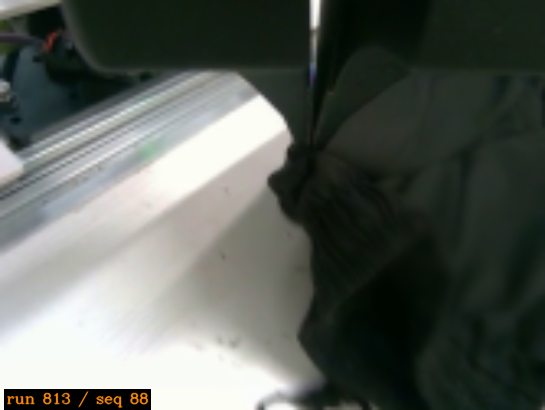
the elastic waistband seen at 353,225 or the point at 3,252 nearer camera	elastic waistband seen at 353,225
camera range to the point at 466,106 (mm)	337
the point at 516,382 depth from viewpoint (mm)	266
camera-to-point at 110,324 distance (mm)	231
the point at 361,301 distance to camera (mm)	249
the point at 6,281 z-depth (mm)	228
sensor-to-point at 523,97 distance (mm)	398
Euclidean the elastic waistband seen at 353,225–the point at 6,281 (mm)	192
